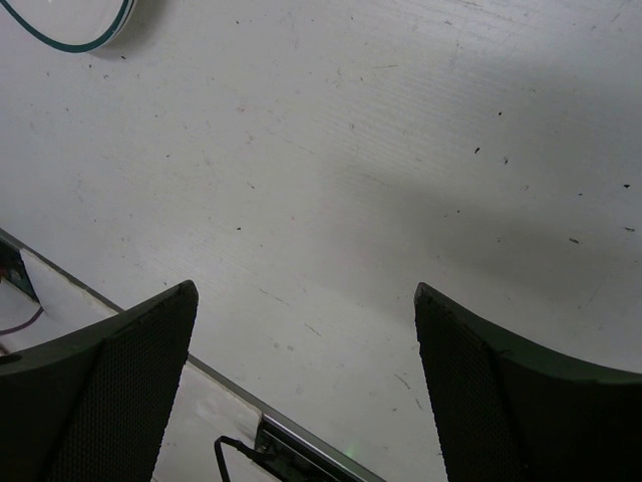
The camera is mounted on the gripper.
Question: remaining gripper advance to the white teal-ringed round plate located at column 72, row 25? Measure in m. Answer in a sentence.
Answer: For the fingertips to be even with the white teal-ringed round plate located at column 72, row 25, the arm must advance 0.210 metres.

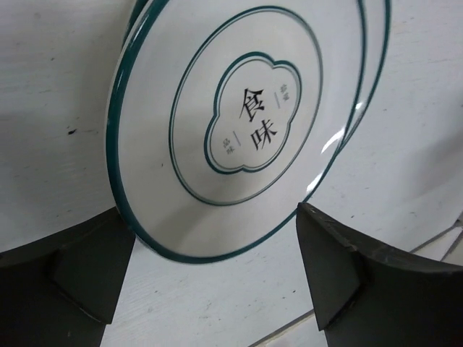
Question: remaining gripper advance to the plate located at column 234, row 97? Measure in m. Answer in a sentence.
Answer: For the fingertips to be even with the plate located at column 234, row 97, the arm must advance 0.051 metres.

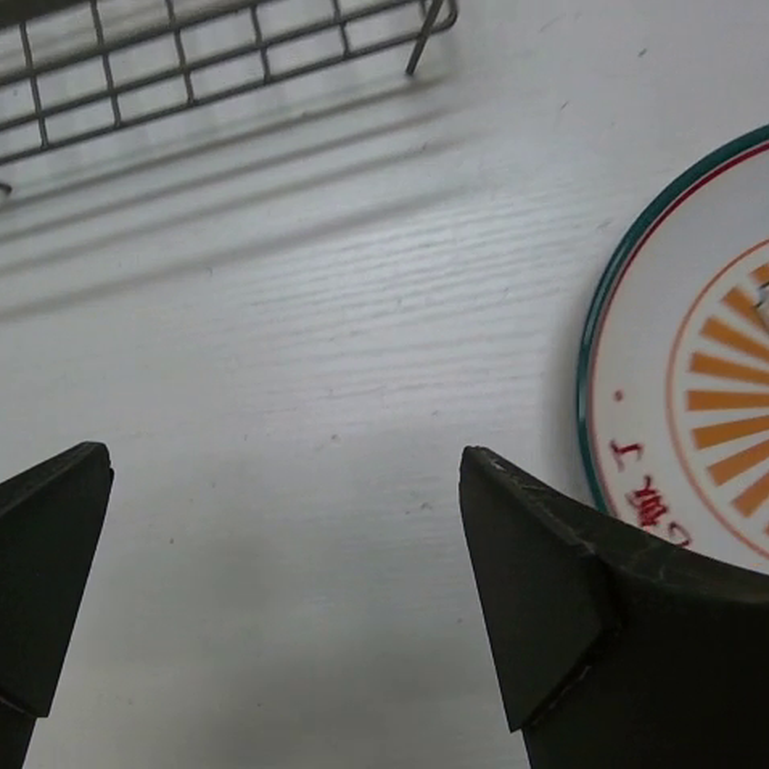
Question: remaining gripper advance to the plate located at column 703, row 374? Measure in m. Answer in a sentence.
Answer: For the fingertips to be even with the plate located at column 703, row 374, the arm must advance 0.064 metres.

